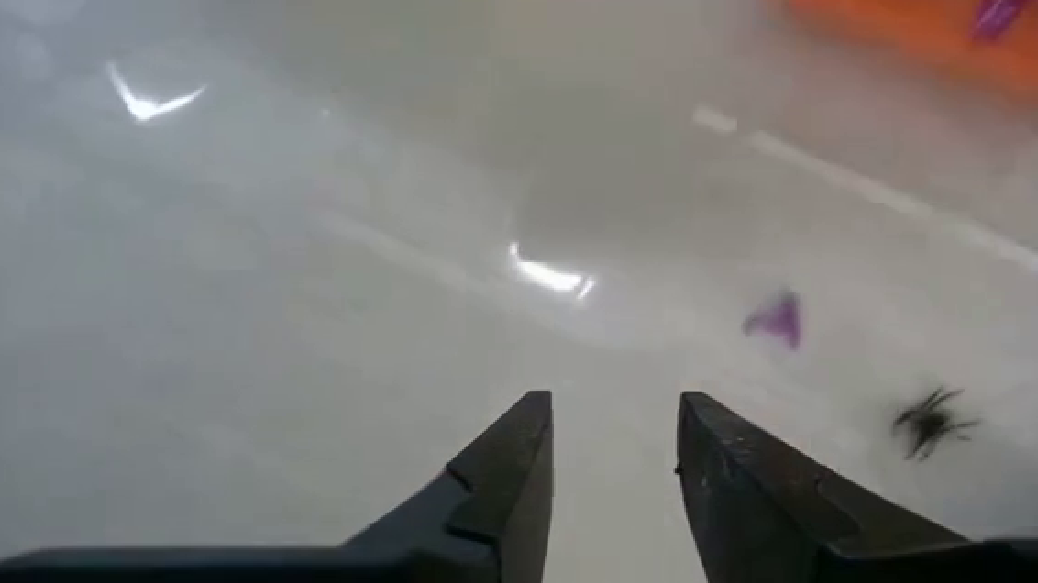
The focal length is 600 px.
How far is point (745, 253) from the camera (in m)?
0.25
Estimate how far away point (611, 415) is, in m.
0.27
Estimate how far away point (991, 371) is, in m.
0.25
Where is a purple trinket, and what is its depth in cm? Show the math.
Location: (774, 319)
Opposite edges: (771, 333), (786, 290)
Size in the image = sqrt((786 - 771)^2 + (333 - 290)^2) = 46 px
Physical size ≈ 1.9 cm
Depth = focal length * physical size / size in the image = 600 * 1.9 / 46 = 24.8 cm
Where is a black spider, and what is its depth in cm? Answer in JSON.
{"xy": [934, 420], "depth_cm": 25.7}
